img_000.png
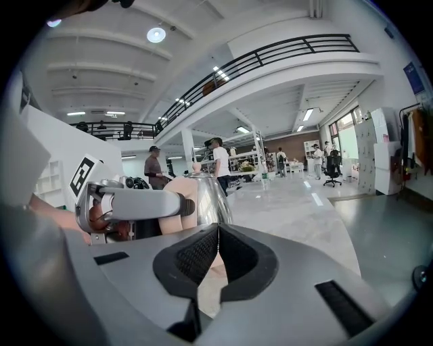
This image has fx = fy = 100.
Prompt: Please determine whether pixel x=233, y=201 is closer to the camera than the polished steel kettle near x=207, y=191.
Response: no

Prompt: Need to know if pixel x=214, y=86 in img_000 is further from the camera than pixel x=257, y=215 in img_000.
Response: yes

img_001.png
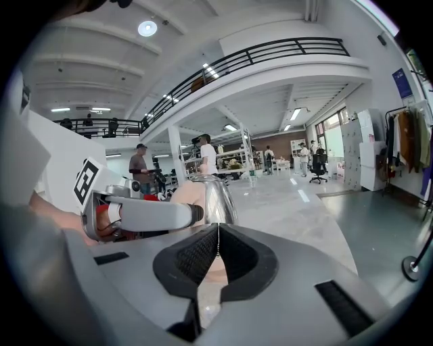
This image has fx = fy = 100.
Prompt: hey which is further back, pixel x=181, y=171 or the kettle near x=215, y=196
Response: pixel x=181, y=171

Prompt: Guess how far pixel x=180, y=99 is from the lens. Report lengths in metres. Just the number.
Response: 2.80

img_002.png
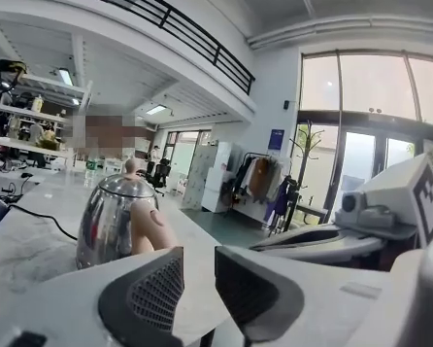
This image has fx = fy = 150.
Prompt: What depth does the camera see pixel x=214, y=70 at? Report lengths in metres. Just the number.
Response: 2.44

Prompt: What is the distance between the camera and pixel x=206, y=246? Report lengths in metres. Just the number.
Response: 0.46

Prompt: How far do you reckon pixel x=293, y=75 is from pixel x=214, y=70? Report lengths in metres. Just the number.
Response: 2.02

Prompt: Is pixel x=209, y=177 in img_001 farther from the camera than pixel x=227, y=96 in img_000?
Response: no

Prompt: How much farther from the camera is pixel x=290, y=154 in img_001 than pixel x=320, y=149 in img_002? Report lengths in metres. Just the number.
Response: 1.81

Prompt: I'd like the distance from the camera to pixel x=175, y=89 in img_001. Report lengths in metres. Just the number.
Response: 2.66

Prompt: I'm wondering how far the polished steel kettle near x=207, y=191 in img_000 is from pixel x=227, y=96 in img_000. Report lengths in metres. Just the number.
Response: 2.54

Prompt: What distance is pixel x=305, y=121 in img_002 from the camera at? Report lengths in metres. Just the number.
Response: 2.97

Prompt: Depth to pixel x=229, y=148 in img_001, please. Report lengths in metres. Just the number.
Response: 4.93

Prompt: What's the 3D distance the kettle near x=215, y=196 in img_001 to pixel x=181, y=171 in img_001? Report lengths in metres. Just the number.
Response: 2.96

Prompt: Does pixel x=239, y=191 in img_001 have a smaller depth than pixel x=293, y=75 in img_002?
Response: yes

